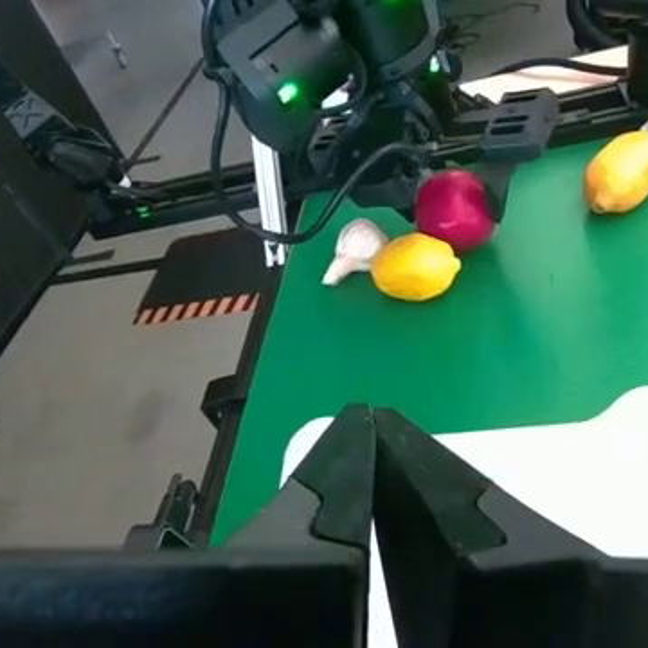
Question: From the camera's view, which way should the yellow lemon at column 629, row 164 be slid if it is meant to get closer to the garlic bulb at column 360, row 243 sideways: left or right?
Answer: left

Question: After releasing the garlic bulb, which way in the camera image should the wrist move to get to the yellow lemon, left or right?
Answer: right

